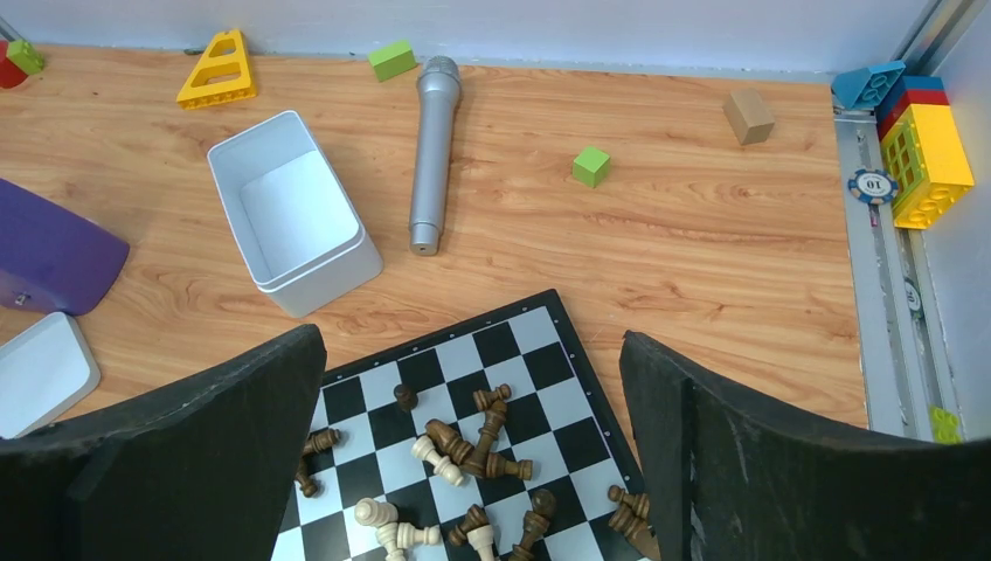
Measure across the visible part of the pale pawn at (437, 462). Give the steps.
True size ~ 4.3 cm
Endpoints: (416, 441), (460, 485)
Size in pixels = sqrt((460 - 416)**2 + (485 - 441)**2) = 62 px
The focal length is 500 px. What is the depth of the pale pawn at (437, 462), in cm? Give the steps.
Depth = focal length * true size / size in pixels = 500 * 4.3 / 62 = 34.7 cm
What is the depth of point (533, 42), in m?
0.58
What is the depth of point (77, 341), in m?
0.46
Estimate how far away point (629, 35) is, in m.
0.55
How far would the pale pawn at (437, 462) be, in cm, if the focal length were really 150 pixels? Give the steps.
Depth = focal length * true size / size in pixels = 150 * 4.3 / 62 = 10.4 cm
